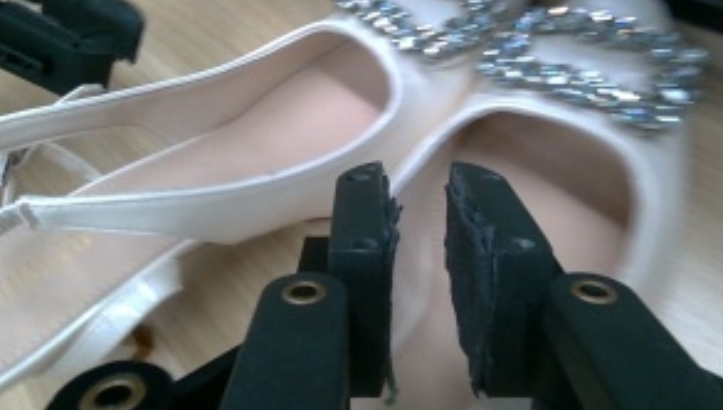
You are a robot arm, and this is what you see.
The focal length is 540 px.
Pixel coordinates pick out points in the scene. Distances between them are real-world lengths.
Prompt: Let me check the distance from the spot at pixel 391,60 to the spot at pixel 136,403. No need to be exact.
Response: Roughly 13 cm.

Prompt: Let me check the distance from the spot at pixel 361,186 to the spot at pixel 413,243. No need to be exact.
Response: Roughly 8 cm.

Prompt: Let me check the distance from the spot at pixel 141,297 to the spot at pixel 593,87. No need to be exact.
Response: Roughly 14 cm.

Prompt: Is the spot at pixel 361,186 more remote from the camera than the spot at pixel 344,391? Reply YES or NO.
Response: YES.

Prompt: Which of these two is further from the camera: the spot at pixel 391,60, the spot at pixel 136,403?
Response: The spot at pixel 391,60.

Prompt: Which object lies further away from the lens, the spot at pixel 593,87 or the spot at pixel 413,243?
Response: The spot at pixel 413,243.

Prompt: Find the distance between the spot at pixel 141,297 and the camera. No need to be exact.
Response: Roughly 16 cm.

